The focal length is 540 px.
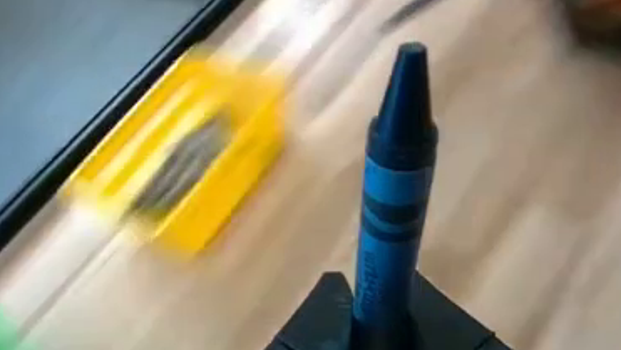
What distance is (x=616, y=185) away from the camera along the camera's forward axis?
0.334 metres

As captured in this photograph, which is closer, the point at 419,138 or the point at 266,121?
the point at 419,138

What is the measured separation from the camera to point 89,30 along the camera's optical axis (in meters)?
2.479

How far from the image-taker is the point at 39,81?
93.22 inches

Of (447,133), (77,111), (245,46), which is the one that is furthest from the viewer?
(77,111)

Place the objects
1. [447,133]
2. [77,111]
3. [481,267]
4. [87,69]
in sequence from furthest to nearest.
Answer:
1. [87,69]
2. [77,111]
3. [447,133]
4. [481,267]

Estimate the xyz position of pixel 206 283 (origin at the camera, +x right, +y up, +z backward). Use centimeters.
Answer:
(-7.4, -7.8, -38.3)

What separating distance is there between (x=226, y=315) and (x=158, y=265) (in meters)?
0.078

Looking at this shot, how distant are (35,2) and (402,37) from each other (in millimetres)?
2868

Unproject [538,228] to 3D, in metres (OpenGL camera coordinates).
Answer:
(0.141, -0.033, -0.332)

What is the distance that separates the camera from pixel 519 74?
1.354 feet

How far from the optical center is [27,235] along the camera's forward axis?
1.545 feet

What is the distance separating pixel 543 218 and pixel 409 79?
30.7 cm

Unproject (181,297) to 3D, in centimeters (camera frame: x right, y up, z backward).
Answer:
(-9.2, -8.7, -38.2)

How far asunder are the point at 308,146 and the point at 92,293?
0.661 ft

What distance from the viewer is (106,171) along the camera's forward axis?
0.425m

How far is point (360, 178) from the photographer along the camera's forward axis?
398 millimetres

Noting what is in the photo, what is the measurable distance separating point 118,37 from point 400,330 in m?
2.517

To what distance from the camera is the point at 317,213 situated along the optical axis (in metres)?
0.391

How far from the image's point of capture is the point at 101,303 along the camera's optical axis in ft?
1.316

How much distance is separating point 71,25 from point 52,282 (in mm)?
2442

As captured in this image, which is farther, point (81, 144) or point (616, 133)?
point (81, 144)

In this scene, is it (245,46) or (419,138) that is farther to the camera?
(245,46)
